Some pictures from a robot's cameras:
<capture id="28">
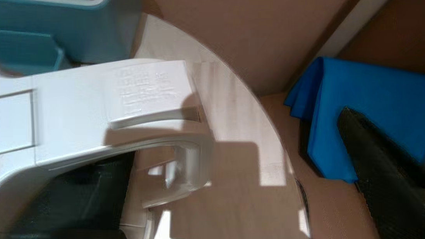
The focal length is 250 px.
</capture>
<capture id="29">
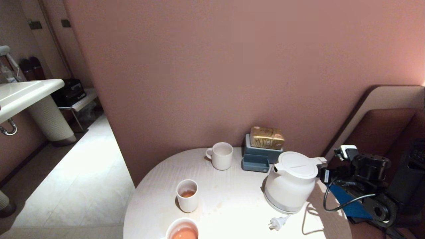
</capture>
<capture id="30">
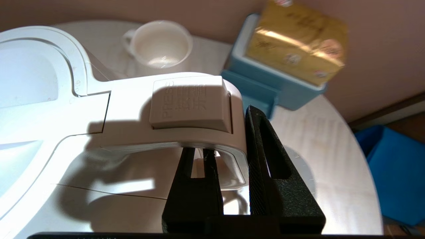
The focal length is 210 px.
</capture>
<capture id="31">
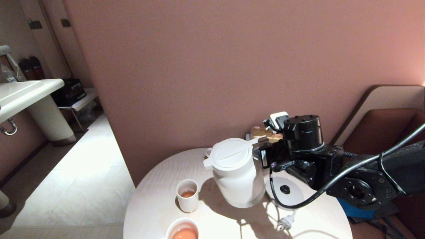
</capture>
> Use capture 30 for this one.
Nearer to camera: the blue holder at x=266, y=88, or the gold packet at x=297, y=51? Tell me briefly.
The gold packet is closer to the camera.
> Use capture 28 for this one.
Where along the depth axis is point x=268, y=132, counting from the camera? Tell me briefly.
About 10.2 in.
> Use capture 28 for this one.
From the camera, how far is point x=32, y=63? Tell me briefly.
10.4 in or so.
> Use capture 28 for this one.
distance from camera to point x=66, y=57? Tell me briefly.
Roughly 10.4 in from the viewpoint.
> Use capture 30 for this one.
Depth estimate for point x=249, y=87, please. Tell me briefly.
I'd estimate 15.0 in.
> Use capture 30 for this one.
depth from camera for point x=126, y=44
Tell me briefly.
I'd say 16.0 in.
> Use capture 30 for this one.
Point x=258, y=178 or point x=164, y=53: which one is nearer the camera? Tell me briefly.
The nearer one is point x=258, y=178.
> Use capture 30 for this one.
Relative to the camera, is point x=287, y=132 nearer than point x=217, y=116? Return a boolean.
false
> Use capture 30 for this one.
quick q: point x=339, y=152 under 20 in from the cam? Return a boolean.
true
